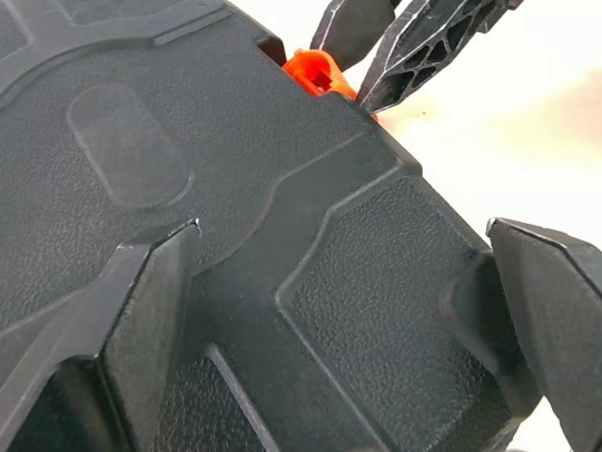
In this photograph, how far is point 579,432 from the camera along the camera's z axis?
2.73 inches

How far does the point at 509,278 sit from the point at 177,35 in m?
0.131

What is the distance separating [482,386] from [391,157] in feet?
0.215

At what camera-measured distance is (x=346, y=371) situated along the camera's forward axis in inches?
3.79

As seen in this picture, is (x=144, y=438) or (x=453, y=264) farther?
(x=453, y=264)

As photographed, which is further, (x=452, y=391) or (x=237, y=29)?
(x=237, y=29)

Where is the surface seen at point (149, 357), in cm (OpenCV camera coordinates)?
(-2.5, 2.2, 7.4)

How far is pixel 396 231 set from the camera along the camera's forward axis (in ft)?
0.377

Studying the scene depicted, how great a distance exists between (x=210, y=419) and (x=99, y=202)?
0.200ft

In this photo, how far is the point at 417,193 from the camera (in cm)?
12.1

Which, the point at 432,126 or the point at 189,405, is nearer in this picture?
the point at 189,405

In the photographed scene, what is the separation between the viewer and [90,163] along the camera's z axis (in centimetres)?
12.0

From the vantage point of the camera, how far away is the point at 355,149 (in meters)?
0.129

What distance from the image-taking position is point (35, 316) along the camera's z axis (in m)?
0.096

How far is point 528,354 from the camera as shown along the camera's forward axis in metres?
0.084

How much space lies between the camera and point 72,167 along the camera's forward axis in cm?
11.8

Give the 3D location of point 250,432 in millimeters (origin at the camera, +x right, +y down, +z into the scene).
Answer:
(-10, 41, 87)

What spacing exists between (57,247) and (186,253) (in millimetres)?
35

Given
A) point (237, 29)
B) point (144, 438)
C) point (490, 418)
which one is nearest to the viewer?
point (144, 438)

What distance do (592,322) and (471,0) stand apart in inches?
4.17

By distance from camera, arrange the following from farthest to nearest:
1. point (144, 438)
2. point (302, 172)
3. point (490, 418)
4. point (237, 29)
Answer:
point (237, 29), point (302, 172), point (490, 418), point (144, 438)

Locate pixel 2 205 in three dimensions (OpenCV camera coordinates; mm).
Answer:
(-76, -5, 113)

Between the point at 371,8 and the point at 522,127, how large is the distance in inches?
3.30
